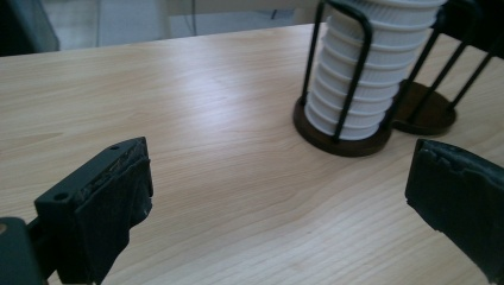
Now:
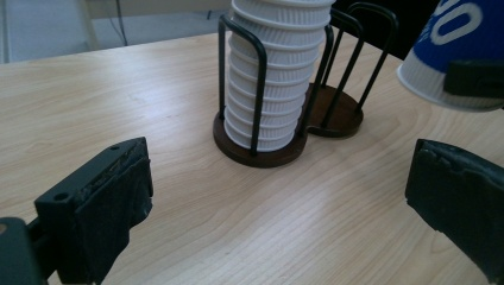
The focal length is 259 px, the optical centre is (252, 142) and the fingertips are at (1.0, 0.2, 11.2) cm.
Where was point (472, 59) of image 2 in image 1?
out of view
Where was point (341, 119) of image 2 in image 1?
[431, 117]
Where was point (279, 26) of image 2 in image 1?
[392, 3]
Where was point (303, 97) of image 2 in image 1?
[396, 88]
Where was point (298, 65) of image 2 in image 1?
[403, 48]
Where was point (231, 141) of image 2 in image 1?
[312, 127]
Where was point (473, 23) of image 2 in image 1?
out of view
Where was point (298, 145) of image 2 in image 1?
[382, 138]
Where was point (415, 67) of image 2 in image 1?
out of view
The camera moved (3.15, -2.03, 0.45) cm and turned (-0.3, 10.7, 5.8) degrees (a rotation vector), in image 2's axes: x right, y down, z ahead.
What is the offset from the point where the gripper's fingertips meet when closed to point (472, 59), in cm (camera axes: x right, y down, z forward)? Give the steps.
Same point in image 1: out of view, so can't triangulate
Depth by eye ~ 17.1 cm
Right of the camera ~ 14.7 cm
Down from the camera ~ -5.5 cm
From the fingertips = (right, down, depth) - fingertips = (14.7, -5.5, 17.1) - (1.0, 0.2, 11.2) = (13.7, -5.7, 5.9) cm
If I closed now, would that point be between the fingertips? no
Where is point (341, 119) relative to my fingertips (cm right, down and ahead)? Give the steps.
Same point in image 1: (431, 117)
Lens distortion: small
Corrected for the turn = (431, 117) rotated by (0.3, -10.7, -5.8) degrees = (364, 104)
Disparity in x = 364 - 341 = 23 px
Pixels from centre = 364 - 252 = 112 px
Depth = (focal length * move right - pixels from centre * move ahead) / disparity = (259 * 3.15 - 112 * 0.45) / 23 = (815.85 - 50.4) / 23 = 765.45 / 23 = 33.3 cm
Right of the camera ~ 11.6 cm
Down from the camera ~ -3.0 cm
From the fingertips = (right, down, depth) - fingertips = (11.6, -3.0, 33.3) - (1.0, 0.2, 11.2) = (10.6, -3.2, 22.1) cm
If I closed now, would that point be between the fingertips? no
